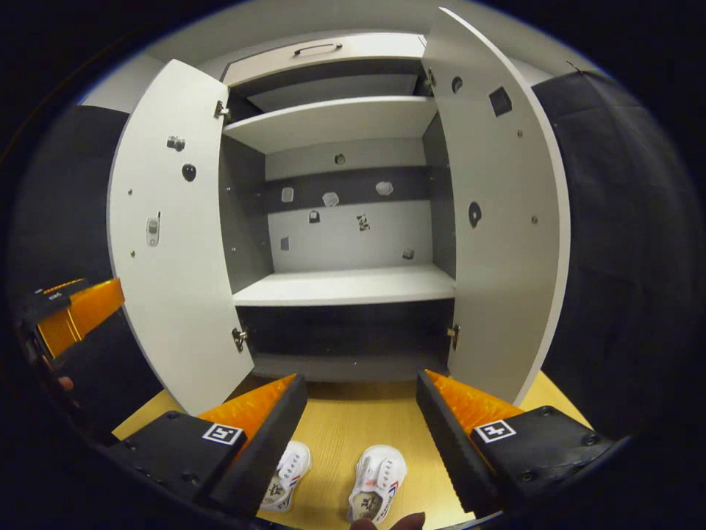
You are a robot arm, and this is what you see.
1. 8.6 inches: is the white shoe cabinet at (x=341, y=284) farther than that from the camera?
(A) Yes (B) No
(A) Yes
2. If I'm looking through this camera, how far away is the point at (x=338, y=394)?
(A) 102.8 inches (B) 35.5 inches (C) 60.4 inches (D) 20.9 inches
(D) 20.9 inches
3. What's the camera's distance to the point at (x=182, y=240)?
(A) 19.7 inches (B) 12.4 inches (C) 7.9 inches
(B) 12.4 inches
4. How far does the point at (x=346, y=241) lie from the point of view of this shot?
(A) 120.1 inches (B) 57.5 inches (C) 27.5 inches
(C) 27.5 inches
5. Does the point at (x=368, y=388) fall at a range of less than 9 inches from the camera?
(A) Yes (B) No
(B) No
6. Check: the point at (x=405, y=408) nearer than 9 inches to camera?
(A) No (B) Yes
(A) No
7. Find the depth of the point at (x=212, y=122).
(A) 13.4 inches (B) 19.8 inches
(A) 13.4 inches
